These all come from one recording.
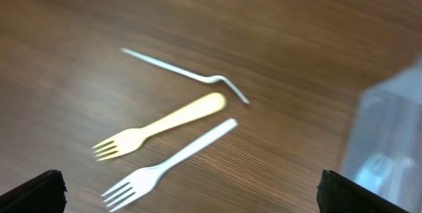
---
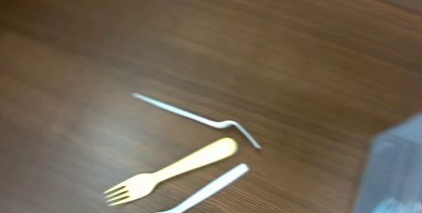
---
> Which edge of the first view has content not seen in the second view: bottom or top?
bottom
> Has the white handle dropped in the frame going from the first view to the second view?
yes
